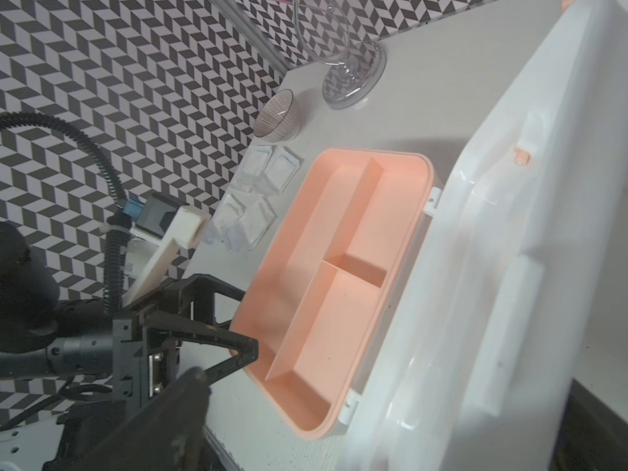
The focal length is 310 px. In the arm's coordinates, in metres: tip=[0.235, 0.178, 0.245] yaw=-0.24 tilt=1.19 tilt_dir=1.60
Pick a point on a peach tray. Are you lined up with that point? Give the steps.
Peach tray: at (313, 303)
Going straight down, the gripper lands at: (508, 426)
Gap right in the image ~ -0.130 m
Gap up in the image ~ 0.090 m
Image right, in the arm's axes = (cos(yaw), sin(yaw)) = (cos(-0.24), sin(-0.24)) = (0.971, -0.238)
Image up, in the arm's axes = (-sin(yaw), cos(yaw)) = (0.238, 0.971)
Move = gap right * image right + gap up * image up = -0.130 * (0.971, -0.238) + 0.090 * (0.238, 0.971) = (-0.105, 0.118) m
Goal = tip + move = (0.235, 0.178) + (-0.105, 0.118) = (0.130, 0.296) m
Distance to move = sqrt((-0.105)**2 + 0.118**2) = 0.158 m
Lined up (within 0.02 m)? 0.158 >= 0.02, so no
